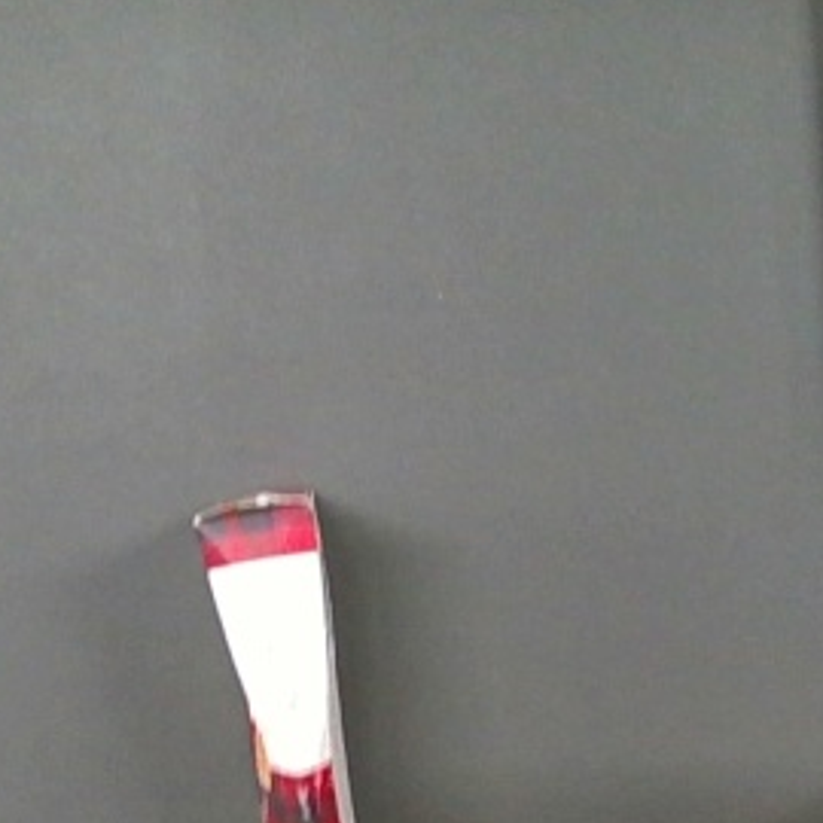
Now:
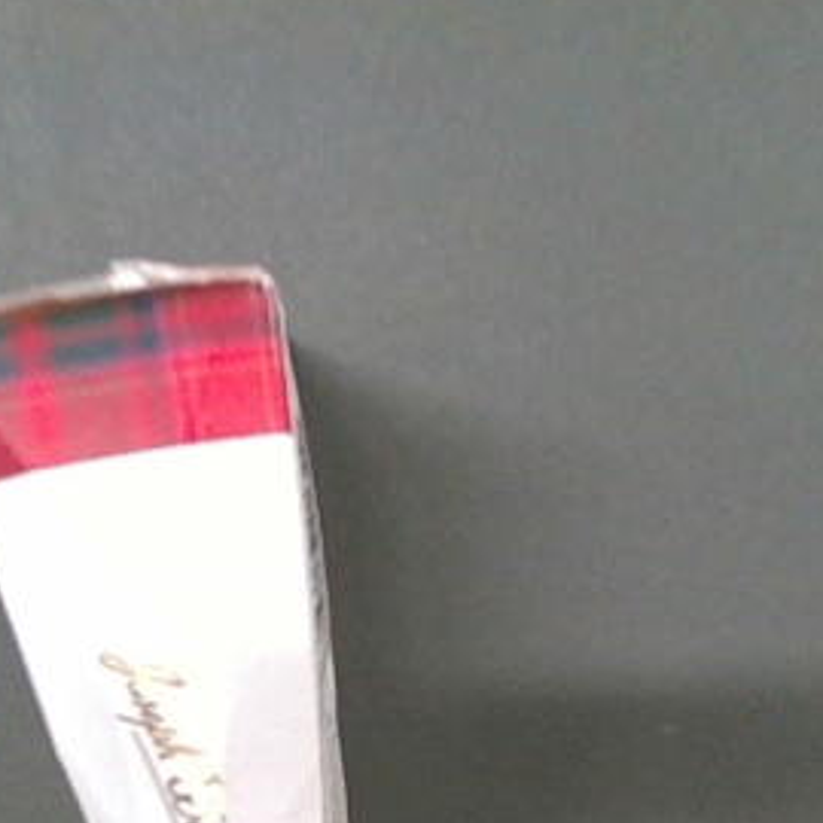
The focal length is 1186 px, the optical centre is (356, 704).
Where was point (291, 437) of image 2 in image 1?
[317, 551]
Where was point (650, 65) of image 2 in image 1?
[482, 371]
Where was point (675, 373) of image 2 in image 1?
[497, 508]
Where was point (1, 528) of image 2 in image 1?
[220, 582]
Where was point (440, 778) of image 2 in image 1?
[387, 701]
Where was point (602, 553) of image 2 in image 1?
[464, 592]
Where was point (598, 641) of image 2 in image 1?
[464, 635]
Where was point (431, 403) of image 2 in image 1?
[383, 522]
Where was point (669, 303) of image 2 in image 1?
[493, 477]
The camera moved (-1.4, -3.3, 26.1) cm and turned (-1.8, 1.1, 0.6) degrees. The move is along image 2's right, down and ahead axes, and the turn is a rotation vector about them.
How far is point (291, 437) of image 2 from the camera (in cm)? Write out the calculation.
In image 1: (317, 551)
Lens distortion: small
With the camera's turn undone = (317, 551) rotated by (1.8, -1.1, -0.6) degrees = (292, 513)
Shift in y = 513 - 437 = 76 px
Pixels from centre = 513 - 704 = -191 px
Depth = (focal length * move down - pixels from centre * move ahead) / shift = (1186 * (-3.3) - (-191) * 26.1) / 76 = (-3913.8 - (-4985.1)) / 76 = 1071.3 / 76 = 14.1 cm
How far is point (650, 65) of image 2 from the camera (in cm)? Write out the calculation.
In image 1: (482, 371)
Lens distortion: small
With the camera's turn undone = (482, 371) rotated by (1.8, -1.1, -0.6) degrees = (456, 330)
Shift in y = 330 - 65 = 265 px
Pixels from centre = 330 - 704 = -374 px
Depth = (focal length * move down - pixels from centre * move ahead) / shift = (1186 * (-3.3) - (-374) * 26.1) / 265 = (-3913.8 - (-9761.4)) / 265 = 5847.6 / 265 = 22.1 cm
